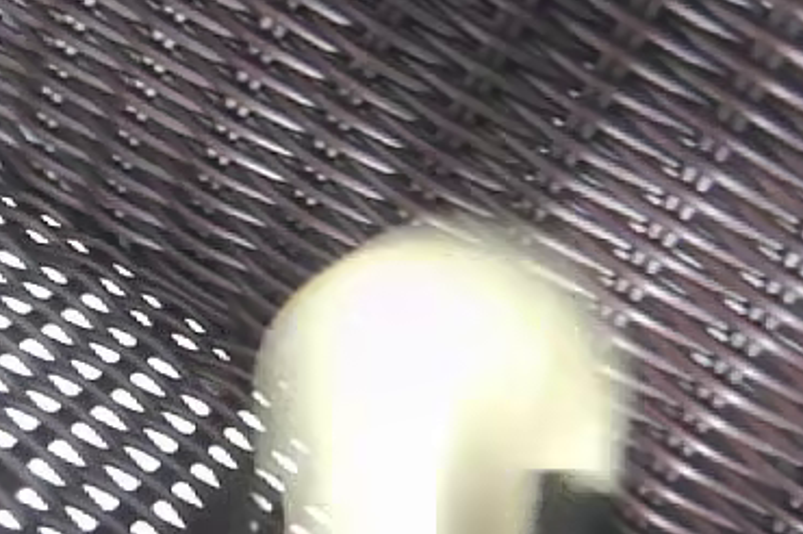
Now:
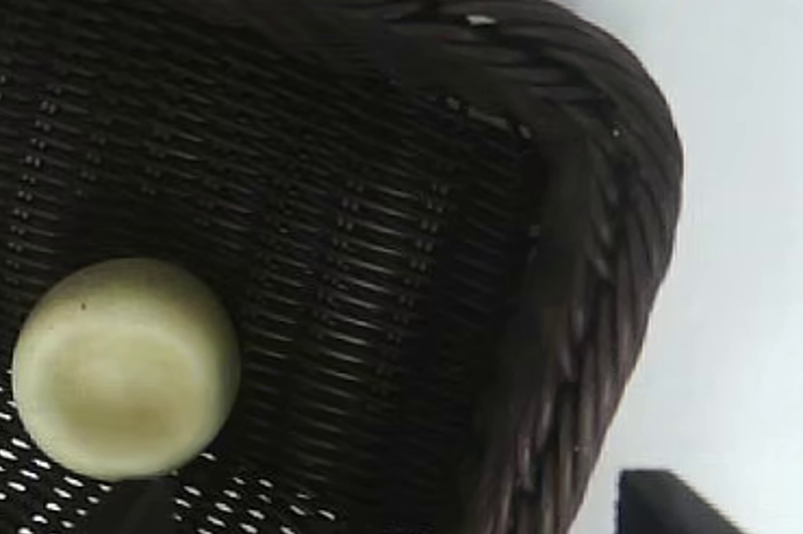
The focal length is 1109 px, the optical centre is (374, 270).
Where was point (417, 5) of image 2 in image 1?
out of view
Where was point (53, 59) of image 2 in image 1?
out of view
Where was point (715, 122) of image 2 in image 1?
out of view
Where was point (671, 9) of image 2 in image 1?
out of view
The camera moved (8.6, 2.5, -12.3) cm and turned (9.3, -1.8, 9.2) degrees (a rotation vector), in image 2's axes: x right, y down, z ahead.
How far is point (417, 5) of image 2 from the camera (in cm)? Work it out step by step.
In image 1: out of view, so can't triangulate
Depth by eye ≈ 19.7 cm
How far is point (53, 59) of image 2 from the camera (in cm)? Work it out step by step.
In image 1: out of view, so can't triangulate
Depth by eye ≈ 33.0 cm
